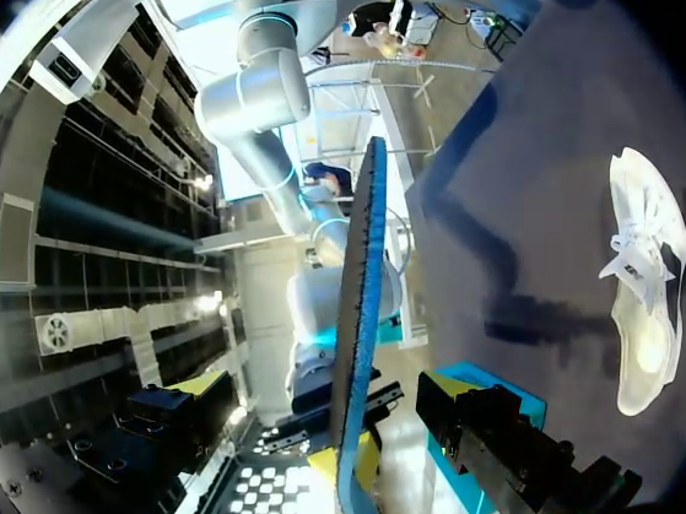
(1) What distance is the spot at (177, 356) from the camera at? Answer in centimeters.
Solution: About 571.1 cm.
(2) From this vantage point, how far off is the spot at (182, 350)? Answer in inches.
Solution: Around 234.3 in.
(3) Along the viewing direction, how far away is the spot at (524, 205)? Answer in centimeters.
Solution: Maybe 40.1 cm.
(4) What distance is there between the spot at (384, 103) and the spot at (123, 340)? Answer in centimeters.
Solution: That's roughly 665.3 cm.
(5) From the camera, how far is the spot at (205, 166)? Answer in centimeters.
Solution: The camera is 757.5 cm from the spot at (205, 166).
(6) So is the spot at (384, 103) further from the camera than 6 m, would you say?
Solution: no
